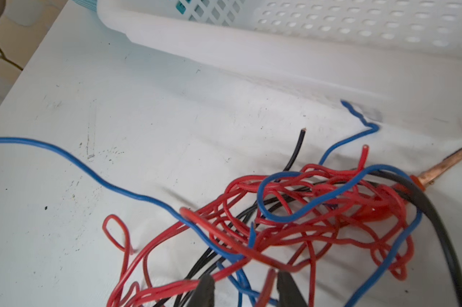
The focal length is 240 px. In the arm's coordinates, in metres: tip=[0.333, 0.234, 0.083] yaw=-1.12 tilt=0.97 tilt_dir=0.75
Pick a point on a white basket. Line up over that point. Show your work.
White basket: at (435, 29)
Spot straight below the gripper: (286, 280)
Offset right in the picture: about 0.117 m
Offset up in the picture: about 0.143 m
Picture right, in the arm's axes = (cos(yaw), sin(yaw)) = (cos(-1.12), sin(-1.12)) = (0.436, -0.900)
Picture up, in the arm's axes = (-sin(yaw), cos(yaw)) = (0.900, 0.436)
Move = offset right * picture right + offset up * picture up = 0.117 * (0.436, -0.900) + 0.143 * (0.900, 0.436) = (0.180, -0.043) m
New position = tip + move = (0.333, 0.234) + (0.180, -0.043) = (0.513, 0.191) m
Length of the move = sqrt(0.180^2 + (-0.043)^2) = 0.185 m
Lined up to begin with (within 0.02 m)? 0.185 >= 0.02, so no
